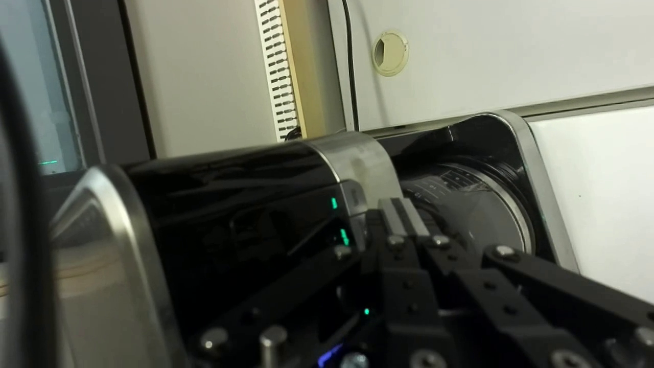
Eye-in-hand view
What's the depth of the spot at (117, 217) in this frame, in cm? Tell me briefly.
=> From where the picture was taken, the spot at (117, 217) is about 11.9 cm away.
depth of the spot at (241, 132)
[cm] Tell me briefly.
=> The distance between the lens and the spot at (241, 132) is 59.2 cm.
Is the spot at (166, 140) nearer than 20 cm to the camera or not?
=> no
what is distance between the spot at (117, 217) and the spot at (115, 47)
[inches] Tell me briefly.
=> The straight-line distance between the spot at (117, 217) and the spot at (115, 47) is 16.7 in.
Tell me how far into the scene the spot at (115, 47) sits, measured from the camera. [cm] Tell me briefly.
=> The spot at (115, 47) lies at roughly 45.5 cm from the camera.
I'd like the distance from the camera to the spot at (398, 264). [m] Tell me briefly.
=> The camera sees the spot at (398, 264) at a depth of 0.115 m.
